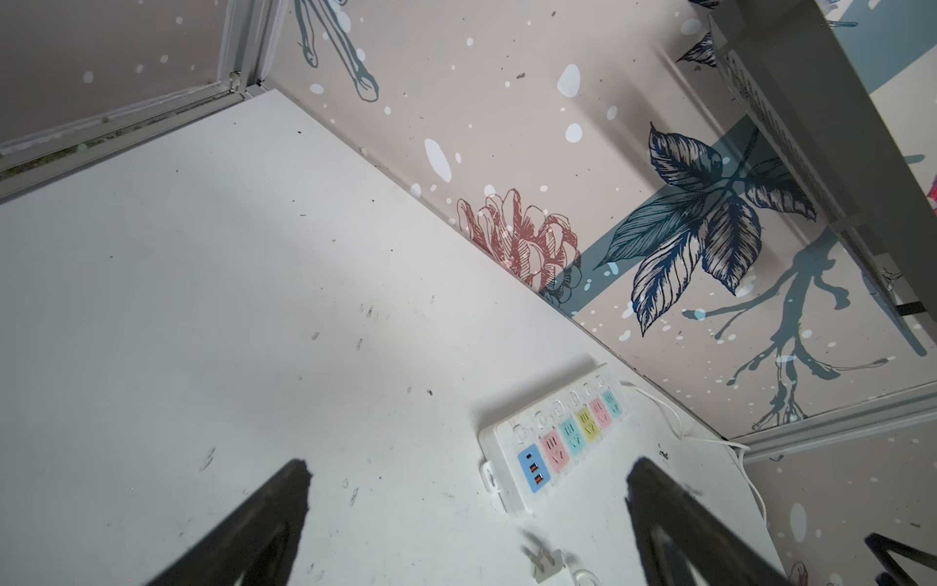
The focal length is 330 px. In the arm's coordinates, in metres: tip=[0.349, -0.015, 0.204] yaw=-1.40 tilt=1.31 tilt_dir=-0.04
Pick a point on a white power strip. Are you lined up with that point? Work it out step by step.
White power strip: at (535, 444)
Spot straight below the gripper: (275, 560)
Gap right in the image ~ 0.216 m
Gap up in the image ~ 0.100 m
Image right, in the arm's axes = (cos(yaw), sin(yaw)) = (cos(-1.40), sin(-1.40)) = (0.170, -0.985)
Image up, in the arm's axes = (-sin(yaw), cos(yaw)) = (0.985, 0.170)
Move = gap right * image right + gap up * image up = 0.216 * (0.170, -0.985) + 0.100 * (0.985, 0.170) = (0.135, -0.196) m
Goal = tip + move = (0.349, -0.015) + (0.135, -0.196) = (0.484, -0.211) m
Length of the move = sqrt(0.135**2 + (-0.196)**2) = 0.238 m
Lined up (within 0.02 m)? 0.238 >= 0.02, so no
